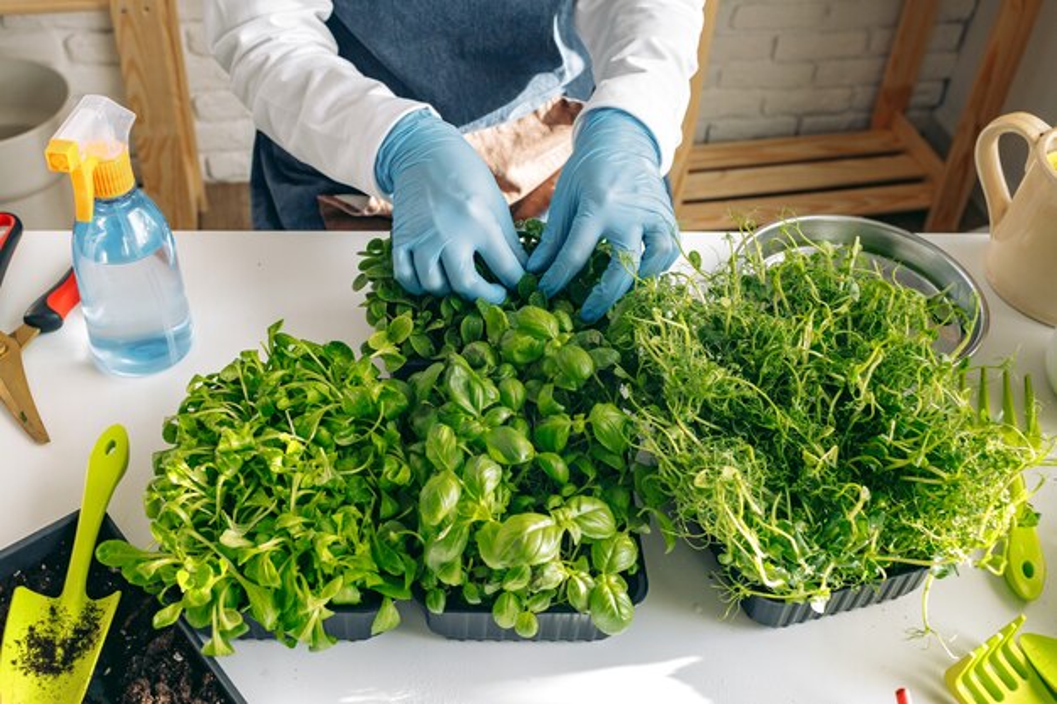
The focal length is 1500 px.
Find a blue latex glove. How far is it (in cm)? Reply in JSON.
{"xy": [608, 211], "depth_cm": 107.9}
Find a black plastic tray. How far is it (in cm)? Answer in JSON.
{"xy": [547, 620], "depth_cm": 92.5}
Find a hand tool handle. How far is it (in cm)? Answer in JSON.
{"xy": [95, 503], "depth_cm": 95.0}
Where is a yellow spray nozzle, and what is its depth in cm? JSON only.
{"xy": [76, 174], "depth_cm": 95.4}
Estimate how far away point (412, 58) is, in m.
1.337
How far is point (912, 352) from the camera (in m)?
0.925
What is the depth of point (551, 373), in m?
0.931
